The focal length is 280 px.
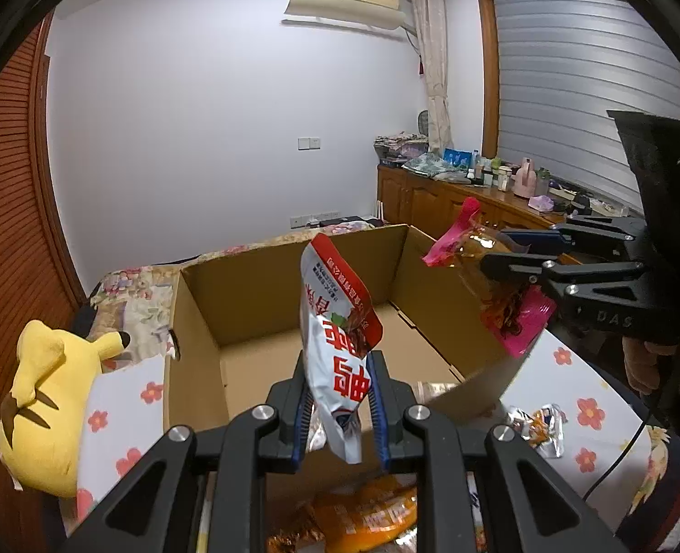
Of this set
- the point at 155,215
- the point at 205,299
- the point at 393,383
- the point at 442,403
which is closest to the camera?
the point at 393,383

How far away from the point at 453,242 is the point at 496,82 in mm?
1998

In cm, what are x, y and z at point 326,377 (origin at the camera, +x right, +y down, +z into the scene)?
(-0.4, 3.2, 8.4)

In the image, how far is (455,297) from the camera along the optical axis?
30.9 cm

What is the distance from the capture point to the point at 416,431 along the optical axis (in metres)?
0.069

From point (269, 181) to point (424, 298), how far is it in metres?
1.789

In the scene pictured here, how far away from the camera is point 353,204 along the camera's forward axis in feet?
7.452

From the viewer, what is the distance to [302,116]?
174.4cm

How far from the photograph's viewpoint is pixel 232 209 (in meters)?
1.854

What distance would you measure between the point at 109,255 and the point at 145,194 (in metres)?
0.543

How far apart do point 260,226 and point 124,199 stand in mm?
1056

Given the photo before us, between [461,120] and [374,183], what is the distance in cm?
90.3

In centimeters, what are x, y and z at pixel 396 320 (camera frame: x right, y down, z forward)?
(8.1, 6.3, 39.1)

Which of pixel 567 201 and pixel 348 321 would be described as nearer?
pixel 348 321

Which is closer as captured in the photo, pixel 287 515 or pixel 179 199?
pixel 287 515

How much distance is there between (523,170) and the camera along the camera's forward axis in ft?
4.081

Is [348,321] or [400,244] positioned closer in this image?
[348,321]

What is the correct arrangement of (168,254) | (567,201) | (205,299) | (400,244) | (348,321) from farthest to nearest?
(168,254) → (567,201) → (400,244) → (205,299) → (348,321)

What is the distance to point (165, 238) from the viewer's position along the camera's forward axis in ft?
5.585

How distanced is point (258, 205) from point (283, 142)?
0.487 meters

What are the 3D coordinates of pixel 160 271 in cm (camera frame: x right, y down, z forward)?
(-80.3, -2.7, 106.7)

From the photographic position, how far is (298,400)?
0.269ft

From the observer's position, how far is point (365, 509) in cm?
16.5
